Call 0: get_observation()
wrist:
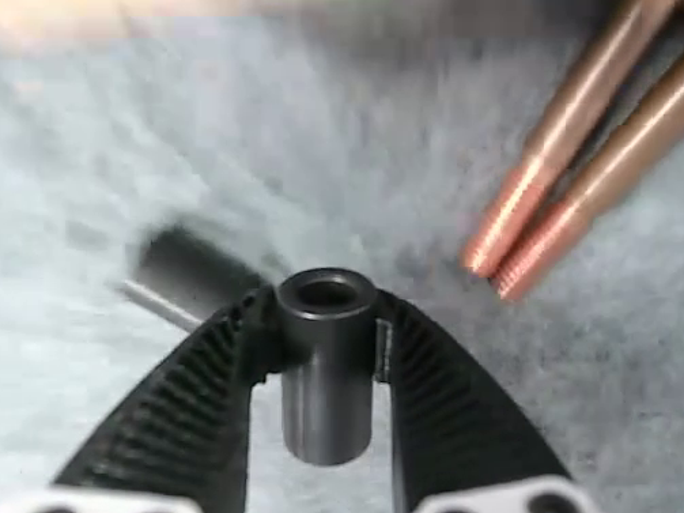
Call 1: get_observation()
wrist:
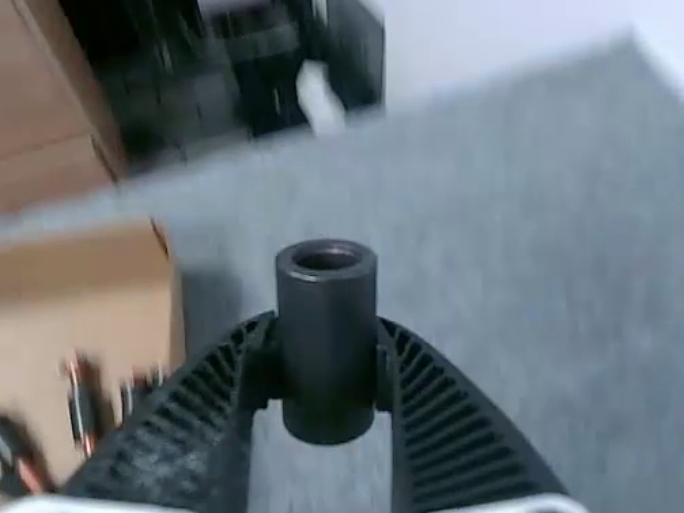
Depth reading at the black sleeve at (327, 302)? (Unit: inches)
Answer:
4.7
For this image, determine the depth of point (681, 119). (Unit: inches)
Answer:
18.7
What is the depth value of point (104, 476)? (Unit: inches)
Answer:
3.4
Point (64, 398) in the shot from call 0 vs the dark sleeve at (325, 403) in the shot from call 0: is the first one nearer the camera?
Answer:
No
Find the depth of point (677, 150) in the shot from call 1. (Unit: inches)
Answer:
18.2
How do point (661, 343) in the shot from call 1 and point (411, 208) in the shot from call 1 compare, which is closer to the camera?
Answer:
point (661, 343) in the shot from call 1
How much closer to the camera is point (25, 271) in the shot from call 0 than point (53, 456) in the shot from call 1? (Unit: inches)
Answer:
8.8
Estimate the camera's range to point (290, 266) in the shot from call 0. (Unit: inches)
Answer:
6.2
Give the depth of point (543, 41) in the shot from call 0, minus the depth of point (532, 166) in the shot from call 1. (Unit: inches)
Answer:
-13.6
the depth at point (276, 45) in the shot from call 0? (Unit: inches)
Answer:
5.2
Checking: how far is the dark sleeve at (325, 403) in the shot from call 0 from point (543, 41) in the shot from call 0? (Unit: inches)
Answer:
3.4
